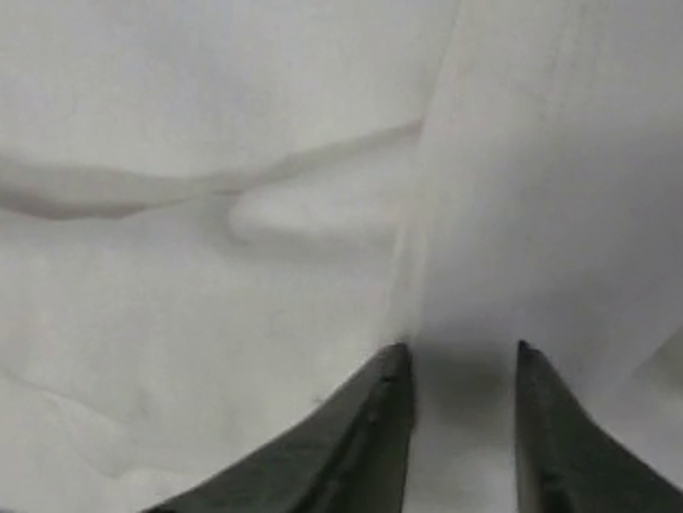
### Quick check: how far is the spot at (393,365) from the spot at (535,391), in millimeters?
27 mm

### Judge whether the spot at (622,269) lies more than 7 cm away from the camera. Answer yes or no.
yes

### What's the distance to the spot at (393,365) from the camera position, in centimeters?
13.9 cm

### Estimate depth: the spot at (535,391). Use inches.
4.7 in

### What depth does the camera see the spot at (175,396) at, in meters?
0.186 m

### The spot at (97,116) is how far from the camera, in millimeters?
168 mm

